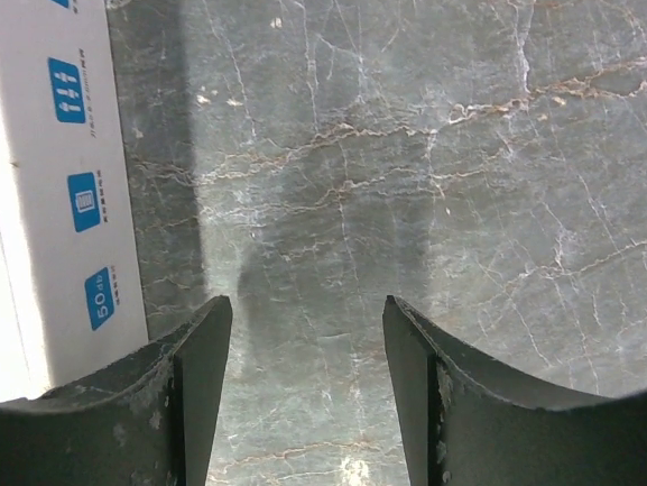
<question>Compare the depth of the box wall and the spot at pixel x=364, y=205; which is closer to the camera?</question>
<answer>the box wall</answer>
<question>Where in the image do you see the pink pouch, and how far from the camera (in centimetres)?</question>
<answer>I can't tell, because I don't see any pink pouch.</answer>
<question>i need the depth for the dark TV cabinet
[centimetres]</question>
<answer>I don't see a dark TV cabinet.</answer>
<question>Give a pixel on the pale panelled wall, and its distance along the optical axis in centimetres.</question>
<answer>I can't see the pale panelled wall here.</answer>
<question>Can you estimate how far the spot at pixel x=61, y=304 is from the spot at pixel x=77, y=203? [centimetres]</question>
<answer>3 cm</answer>
